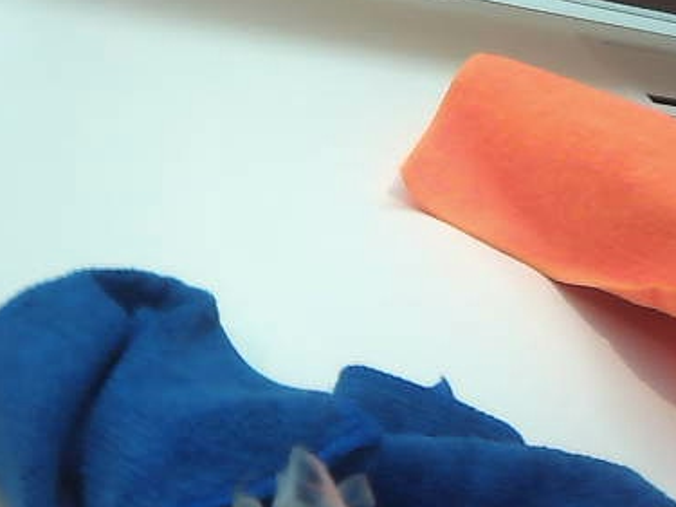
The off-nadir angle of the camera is 52 deg.
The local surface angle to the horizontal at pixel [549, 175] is 72 deg.
